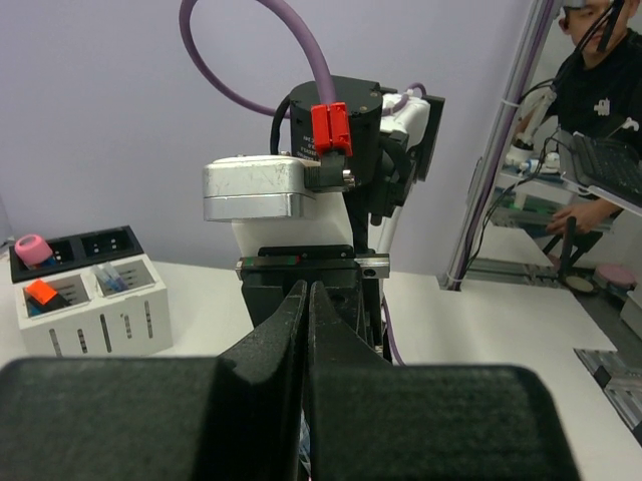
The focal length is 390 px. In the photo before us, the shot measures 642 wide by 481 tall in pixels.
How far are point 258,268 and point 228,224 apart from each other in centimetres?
71.0

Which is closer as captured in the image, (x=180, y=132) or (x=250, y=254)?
(x=250, y=254)

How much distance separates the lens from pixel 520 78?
686 millimetres

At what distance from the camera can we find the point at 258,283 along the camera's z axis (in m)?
0.19

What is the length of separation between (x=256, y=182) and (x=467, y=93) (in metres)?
0.69

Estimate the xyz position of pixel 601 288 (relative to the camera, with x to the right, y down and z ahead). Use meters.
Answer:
(1.798, 0.292, 2.536)

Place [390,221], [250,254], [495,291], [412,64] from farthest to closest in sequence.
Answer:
1. [495,291]
2. [412,64]
3. [390,221]
4. [250,254]

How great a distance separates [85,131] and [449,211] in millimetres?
777

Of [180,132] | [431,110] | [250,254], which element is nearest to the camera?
[250,254]

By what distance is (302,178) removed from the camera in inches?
6.24

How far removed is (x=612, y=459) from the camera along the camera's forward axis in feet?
1.91

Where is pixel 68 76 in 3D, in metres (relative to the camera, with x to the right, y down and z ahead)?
(-0.493, -0.319, 0.737)

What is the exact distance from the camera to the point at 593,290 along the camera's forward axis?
2.55 metres

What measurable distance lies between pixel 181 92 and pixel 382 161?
1.940 ft

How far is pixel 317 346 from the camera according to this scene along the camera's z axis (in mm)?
87

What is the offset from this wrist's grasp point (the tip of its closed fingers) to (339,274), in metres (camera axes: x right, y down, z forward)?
(0.014, -0.010, 0.039)

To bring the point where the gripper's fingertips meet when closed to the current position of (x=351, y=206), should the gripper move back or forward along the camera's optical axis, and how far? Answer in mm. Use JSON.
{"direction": "forward", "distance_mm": 118}

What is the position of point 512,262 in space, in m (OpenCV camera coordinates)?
(0.505, 0.050, 1.064)

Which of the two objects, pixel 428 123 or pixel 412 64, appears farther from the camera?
pixel 412 64

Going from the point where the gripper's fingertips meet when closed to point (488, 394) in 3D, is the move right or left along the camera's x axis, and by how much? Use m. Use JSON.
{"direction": "right", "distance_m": 0.022}

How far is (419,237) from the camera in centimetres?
88.1

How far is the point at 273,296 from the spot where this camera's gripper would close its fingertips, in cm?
4.7

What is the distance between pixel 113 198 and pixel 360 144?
0.80m

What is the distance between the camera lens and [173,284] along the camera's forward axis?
32.16 inches

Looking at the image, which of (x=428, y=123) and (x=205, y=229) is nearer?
(x=428, y=123)

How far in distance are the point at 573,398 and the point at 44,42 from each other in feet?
3.74

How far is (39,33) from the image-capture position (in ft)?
2.31
